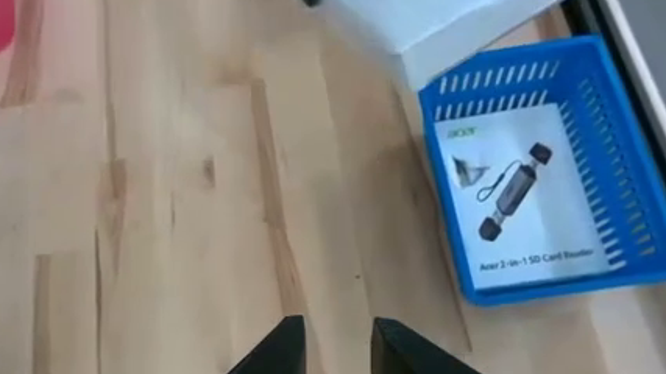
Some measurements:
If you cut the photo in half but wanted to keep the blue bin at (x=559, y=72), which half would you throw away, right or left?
left
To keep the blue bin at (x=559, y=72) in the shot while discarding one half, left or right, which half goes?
left
